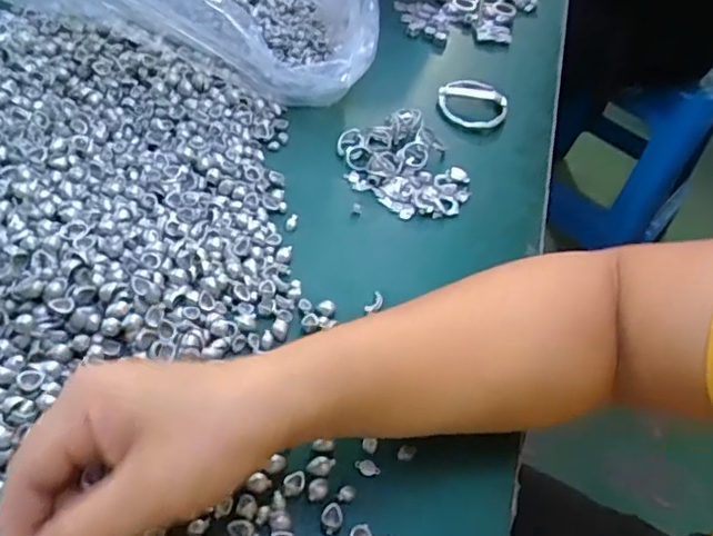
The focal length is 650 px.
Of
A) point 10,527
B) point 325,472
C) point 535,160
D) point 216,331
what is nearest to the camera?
point 10,527

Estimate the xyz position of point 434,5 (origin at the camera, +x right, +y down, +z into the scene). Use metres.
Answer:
(0.077, -0.258, 0.636)

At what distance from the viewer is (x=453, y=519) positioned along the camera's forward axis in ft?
1.054

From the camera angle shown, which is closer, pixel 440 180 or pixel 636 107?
pixel 440 180

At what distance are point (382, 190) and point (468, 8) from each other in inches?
10.72

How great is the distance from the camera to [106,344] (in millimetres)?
347

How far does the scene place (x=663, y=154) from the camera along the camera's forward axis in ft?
3.871

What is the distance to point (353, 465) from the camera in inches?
13.09

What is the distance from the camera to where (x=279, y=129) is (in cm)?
49.4

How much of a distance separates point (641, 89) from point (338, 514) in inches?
37.75

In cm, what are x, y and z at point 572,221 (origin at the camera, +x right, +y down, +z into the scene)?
(44.2, -9.4, 132.4)

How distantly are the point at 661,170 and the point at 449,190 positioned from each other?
0.908m

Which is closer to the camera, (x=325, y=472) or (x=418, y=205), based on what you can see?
(x=325, y=472)

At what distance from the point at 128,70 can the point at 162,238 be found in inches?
6.60

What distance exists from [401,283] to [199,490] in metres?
0.212

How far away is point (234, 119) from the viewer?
0.479m

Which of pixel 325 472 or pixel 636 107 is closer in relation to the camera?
pixel 325 472

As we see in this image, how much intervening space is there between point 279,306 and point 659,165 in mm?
1046

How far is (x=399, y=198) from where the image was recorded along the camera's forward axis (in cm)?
46.3

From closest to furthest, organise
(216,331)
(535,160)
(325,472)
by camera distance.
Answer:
(325,472) < (216,331) < (535,160)

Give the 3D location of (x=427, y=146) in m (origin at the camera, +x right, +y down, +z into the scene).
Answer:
(0.054, -0.093, 0.496)

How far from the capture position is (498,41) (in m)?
0.612

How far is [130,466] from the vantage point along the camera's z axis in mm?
226
